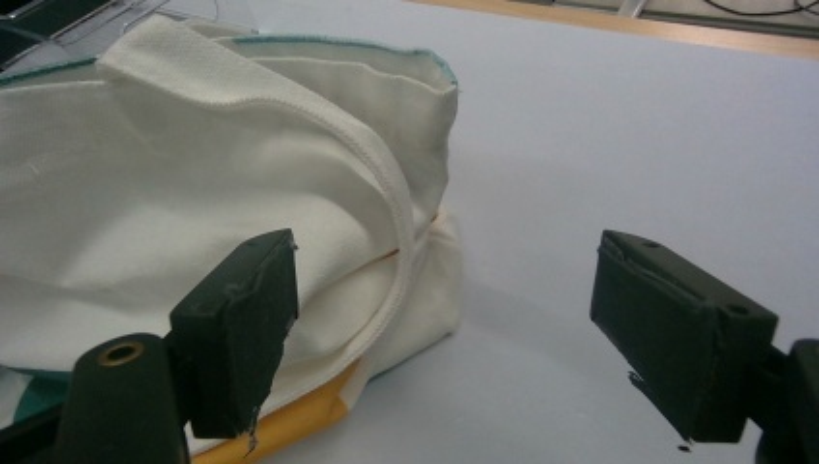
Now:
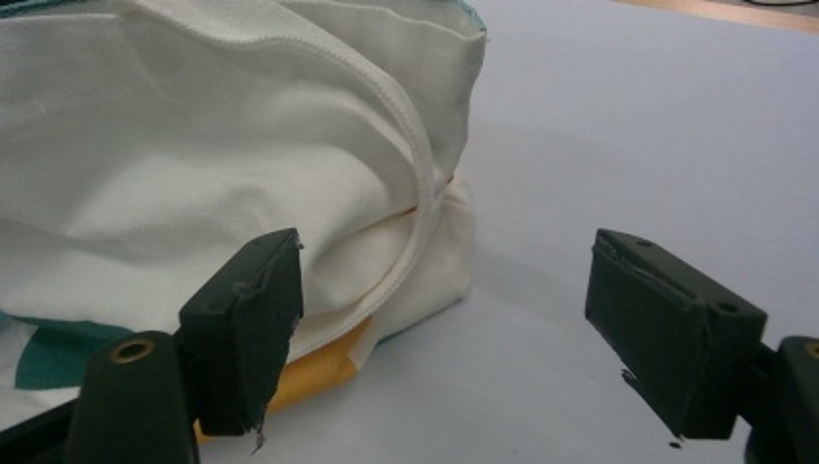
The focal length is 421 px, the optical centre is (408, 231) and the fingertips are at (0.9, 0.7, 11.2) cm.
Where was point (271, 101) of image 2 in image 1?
[256, 152]
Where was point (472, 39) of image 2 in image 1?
[444, 92]
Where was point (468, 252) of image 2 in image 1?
[455, 286]
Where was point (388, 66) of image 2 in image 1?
[367, 116]
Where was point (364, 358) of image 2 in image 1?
[354, 398]
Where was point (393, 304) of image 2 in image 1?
[382, 343]
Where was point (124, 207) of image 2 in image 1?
[117, 258]
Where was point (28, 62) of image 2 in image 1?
[22, 128]
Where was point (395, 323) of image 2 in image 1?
[384, 361]
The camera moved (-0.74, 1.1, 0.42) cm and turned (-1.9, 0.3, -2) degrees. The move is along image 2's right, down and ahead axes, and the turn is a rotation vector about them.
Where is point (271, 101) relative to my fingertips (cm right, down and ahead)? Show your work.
Same point in image 1: (256, 152)
Lens distortion: small
Without the rotation = (256, 152) rotated by (1.9, -0.3, 2) degrees = (256, 132)
Parallax in y = 132 − 101 = 31 px
Pixels from centre = 132 − 231 = -99 px
Depth = (focal length × move down − pixels from centre × move ahead) ÷ parallax = (421 × 1.1 − (-99) × 0.42) ÷ 31 = (463.1 − (-41.58)) ÷ 31 = 504.68 ÷ 31 = 16.3 cm
Right of the camera = (x − centre x) × depth ÷ focal length = (271 − 408) × 16.3 ÷ 421 = -5.3 cm
Down from the camera = (y − centre y) × depth ÷ focal length = (101 − 231) × 16.3 ÷ 421 = -5.0 cm
Offset = (right, down, depth) − fingertips = (-5.3, -5.0, 16.3) − (0.9, 0.7, 11.2) = (-6.2, -5.7, 5.1) cm
Between the fingers? no
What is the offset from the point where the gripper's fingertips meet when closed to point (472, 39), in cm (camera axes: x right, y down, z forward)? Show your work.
Same point in image 1: (444, 92)
Lens distortion: small
Without the rotation = (444, 92) rotated by (1.9, -0.3, 2) degrees = (447, 78)
Parallax in y = 78 − 39 = 39 px
Pixels from centre = 78 − 231 = -153 px
Depth = (focal length × move down − pixels from centre × move ahead) ÷ parallax = (421 × 1.1 − (-153) × 0.42) ÷ 39 = (463.1 − (-64.26)) ÷ 39 = 527.36 ÷ 39 = 13.5 cm
Right of the camera = (x − centre x) × depth ÷ focal length = (472 − 408) × 13.5 ÷ 421 = 2.1 cm
Down from the camera = (y − centre y) × depth ÷ focal length = (39 − 231) × 13.5 ÷ 421 = -6.2 cm
Offset = (right, down, depth) − fingertips = (2.1, -6.2, 13.5) − (0.9, 0.7, 11.2) = (1.2, -6.9, 2.3) cm
Between the fingers? no
